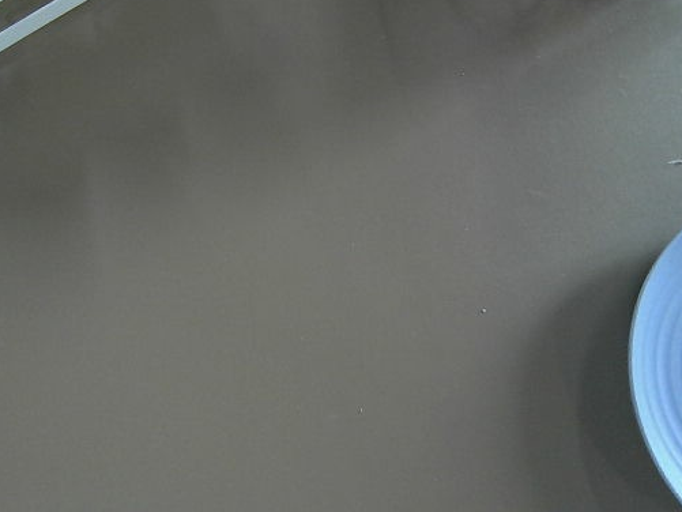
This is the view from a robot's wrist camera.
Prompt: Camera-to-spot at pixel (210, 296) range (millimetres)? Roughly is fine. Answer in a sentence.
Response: The spot at pixel (210, 296) is at a depth of 382 mm.

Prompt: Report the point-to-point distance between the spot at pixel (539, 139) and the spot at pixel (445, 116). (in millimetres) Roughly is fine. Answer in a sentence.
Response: The distance of the spot at pixel (539, 139) from the spot at pixel (445, 116) is about 62 mm.

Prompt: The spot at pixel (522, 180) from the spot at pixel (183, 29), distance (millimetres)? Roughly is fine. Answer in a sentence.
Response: The 3D distance between the spot at pixel (522, 180) and the spot at pixel (183, 29) comes to 240 mm.

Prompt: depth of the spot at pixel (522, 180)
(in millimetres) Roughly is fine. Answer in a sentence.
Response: By my estimate, the spot at pixel (522, 180) is 405 mm from the camera.

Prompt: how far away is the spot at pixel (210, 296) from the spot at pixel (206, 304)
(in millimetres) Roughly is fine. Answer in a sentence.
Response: The real-world distance between the spot at pixel (206, 304) and the spot at pixel (210, 296) is approximately 5 mm.

